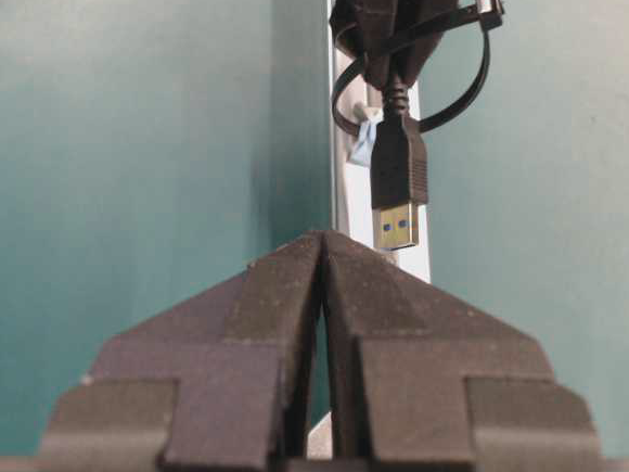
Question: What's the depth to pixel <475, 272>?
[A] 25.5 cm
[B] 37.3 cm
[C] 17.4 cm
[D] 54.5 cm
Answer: A

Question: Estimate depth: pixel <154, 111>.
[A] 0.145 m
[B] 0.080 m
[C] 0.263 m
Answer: C

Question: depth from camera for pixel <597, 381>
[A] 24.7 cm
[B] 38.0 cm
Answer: A

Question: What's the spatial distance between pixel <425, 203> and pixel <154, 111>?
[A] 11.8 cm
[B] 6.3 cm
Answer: A

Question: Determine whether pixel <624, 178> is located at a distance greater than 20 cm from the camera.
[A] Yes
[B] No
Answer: A

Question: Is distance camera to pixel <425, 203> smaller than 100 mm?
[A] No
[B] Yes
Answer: A

